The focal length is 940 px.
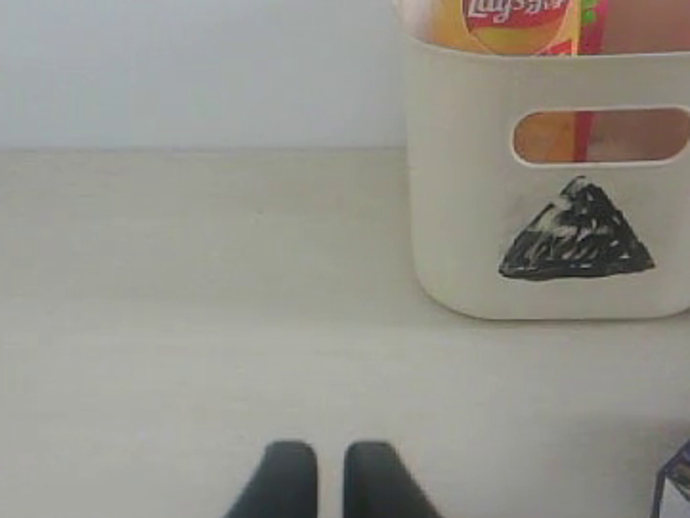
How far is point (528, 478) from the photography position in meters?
0.387

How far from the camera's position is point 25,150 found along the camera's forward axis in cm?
70.8

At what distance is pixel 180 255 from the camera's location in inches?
22.24

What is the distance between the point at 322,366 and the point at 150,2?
319 millimetres

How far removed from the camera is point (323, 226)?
0.590 metres

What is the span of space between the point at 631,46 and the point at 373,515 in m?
0.571

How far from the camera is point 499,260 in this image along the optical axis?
462mm

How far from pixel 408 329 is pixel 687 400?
5.44 inches

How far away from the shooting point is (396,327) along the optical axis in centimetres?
48.7

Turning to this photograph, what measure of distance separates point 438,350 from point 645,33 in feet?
0.889

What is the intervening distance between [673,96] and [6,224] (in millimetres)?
414

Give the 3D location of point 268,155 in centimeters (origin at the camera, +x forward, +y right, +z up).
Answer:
(69.2, -5.6, 7.6)

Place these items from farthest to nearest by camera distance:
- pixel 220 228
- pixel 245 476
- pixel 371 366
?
pixel 220 228, pixel 371 366, pixel 245 476

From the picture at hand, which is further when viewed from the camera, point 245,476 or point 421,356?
point 421,356

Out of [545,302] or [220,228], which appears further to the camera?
[220,228]

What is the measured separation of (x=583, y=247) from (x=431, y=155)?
0.086 m

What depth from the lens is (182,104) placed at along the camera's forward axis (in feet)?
2.246

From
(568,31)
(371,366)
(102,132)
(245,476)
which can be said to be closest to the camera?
(245,476)

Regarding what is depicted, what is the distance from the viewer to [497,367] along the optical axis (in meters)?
0.455

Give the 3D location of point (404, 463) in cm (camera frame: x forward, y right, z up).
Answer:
(39.7, 2.5, -8.7)

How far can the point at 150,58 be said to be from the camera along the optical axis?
66.8 cm

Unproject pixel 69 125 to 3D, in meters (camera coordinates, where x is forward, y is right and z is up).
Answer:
(0.697, -0.202, 0.098)
